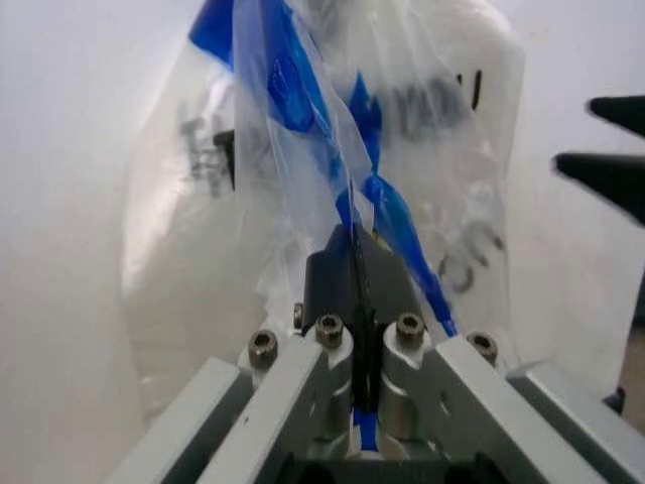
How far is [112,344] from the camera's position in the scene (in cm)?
25.9

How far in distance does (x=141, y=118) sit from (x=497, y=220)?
337mm

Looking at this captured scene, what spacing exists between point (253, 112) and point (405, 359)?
15.5 centimetres

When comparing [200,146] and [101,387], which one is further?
[101,387]

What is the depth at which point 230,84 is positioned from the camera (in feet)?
0.677

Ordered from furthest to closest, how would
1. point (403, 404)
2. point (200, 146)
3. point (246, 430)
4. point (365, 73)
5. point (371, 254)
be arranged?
point (365, 73), point (200, 146), point (371, 254), point (403, 404), point (246, 430)

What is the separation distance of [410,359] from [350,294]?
25mm

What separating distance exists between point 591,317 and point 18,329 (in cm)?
66.1

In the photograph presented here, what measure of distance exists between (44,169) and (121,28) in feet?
0.288

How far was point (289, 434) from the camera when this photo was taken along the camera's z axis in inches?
2.62

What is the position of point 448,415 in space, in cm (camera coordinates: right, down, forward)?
(2.9, 2.9, 7.5)

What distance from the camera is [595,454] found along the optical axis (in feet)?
0.197

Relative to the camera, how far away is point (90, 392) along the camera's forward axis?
0.262 m

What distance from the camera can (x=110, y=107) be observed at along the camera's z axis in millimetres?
223

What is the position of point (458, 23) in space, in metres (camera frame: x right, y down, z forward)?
(0.113, -0.136, 0.268)

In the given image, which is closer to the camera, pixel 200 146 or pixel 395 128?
pixel 200 146

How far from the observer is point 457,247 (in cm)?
33.4

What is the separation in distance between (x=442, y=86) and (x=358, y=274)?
0.217m

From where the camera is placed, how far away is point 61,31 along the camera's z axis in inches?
8.12

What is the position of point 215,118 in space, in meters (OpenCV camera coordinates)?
(-0.066, -0.060, 0.206)

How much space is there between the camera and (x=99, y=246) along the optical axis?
0.240 metres

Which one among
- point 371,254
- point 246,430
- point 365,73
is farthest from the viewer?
point 365,73

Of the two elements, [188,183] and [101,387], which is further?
[101,387]
